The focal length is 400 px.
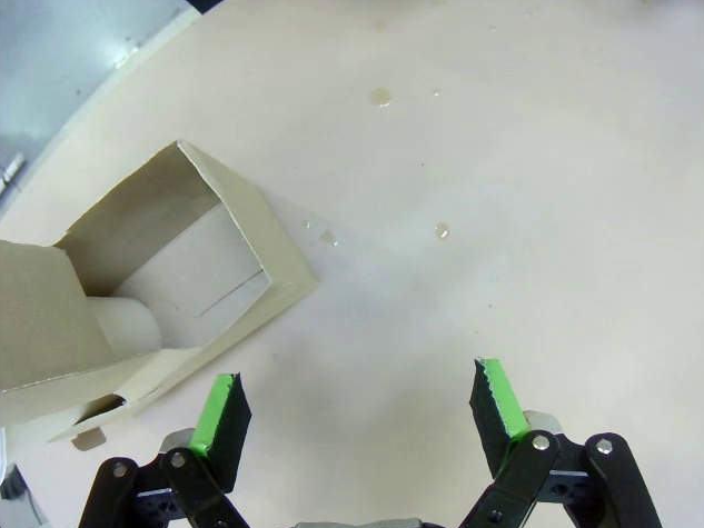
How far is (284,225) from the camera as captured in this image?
0.252m

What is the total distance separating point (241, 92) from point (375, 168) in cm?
11.4

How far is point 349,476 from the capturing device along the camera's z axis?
234 mm

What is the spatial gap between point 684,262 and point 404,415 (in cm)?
21.9

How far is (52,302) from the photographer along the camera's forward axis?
0.146 meters

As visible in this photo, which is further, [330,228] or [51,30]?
[51,30]

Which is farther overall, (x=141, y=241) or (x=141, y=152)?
(x=141, y=152)

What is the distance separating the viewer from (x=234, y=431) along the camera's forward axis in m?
0.122

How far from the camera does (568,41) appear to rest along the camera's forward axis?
0.232 m

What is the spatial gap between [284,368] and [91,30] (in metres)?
2.086

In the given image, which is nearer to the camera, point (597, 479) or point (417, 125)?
point (597, 479)

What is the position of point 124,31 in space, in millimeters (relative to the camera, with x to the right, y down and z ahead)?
(-1017, -1042, 1385)

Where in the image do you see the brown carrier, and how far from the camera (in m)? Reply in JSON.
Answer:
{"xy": [166, 266], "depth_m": 0.261}

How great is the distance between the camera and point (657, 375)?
20.7 cm

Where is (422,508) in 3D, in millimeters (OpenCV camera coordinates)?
(45, 158, 225)

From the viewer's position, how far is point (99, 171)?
0.279 m

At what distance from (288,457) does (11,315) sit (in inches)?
7.37

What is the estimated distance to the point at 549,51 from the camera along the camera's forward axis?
9.21 inches
